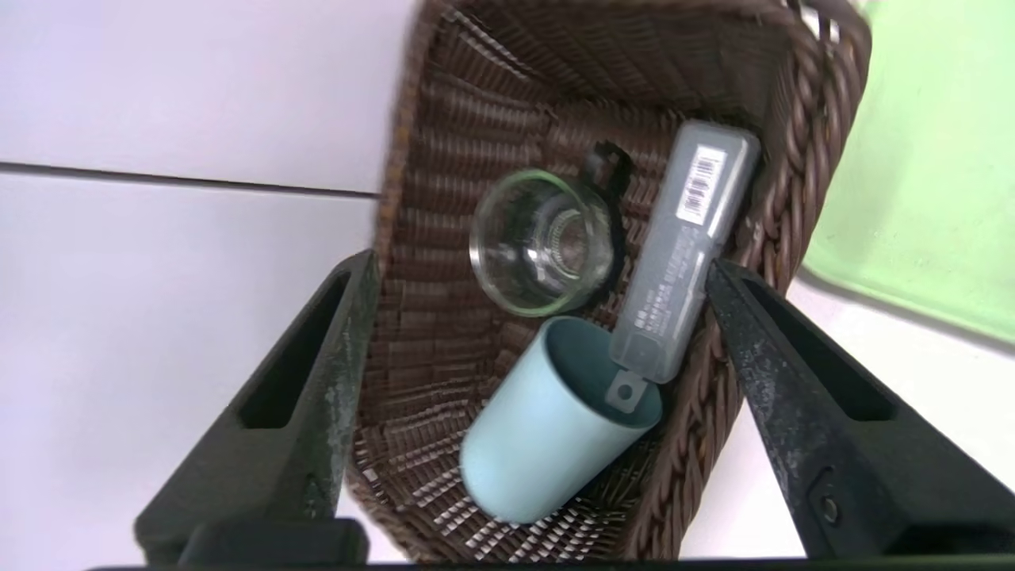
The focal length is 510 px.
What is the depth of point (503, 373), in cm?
35.9
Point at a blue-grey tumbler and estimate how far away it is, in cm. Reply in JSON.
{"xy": [523, 443], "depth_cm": 23.8}
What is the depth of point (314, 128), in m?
0.241
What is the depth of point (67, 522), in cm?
23.0
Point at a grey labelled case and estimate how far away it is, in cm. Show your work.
Pixel: (682, 245)
Opposite edges: (641, 377), (724, 126)
Apparent size = sqrt((724 - 641)^2 + (377 - 126)^2) = 264 px
Real size: about 10.9 cm
Distance = focal length * real size / apparent size = 510 * 10.9 / 264 = 21.1 cm
